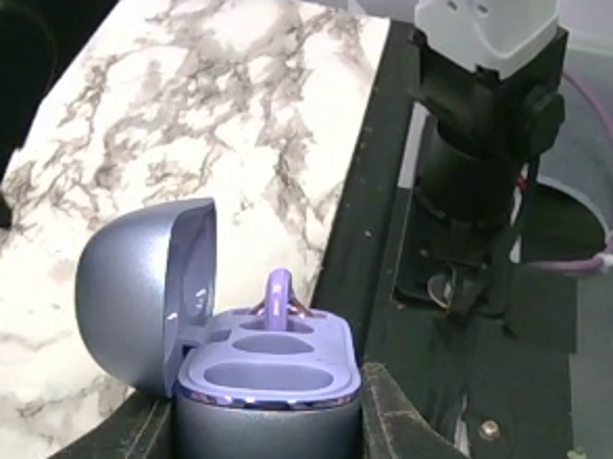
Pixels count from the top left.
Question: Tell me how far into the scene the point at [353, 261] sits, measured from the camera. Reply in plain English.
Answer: From the look of it, the point at [353, 261] is 0.522 meters from the camera.

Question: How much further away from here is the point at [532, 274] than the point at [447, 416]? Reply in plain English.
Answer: The difference in camera distance, the point at [532, 274] minus the point at [447, 416], is 0.089 meters.

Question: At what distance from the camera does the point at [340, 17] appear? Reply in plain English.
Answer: The distance from the camera to the point at [340, 17] is 0.746 meters.

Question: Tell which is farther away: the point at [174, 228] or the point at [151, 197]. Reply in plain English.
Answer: From the camera's viewpoint, the farther of the point at [174, 228] and the point at [151, 197] is the point at [151, 197].

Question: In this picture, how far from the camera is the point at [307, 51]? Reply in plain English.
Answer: The point at [307, 51] lies at roughly 0.697 meters from the camera.

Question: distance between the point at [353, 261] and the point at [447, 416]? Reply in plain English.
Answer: Taking depth into account, the point at [353, 261] and the point at [447, 416] are 0.125 meters apart.

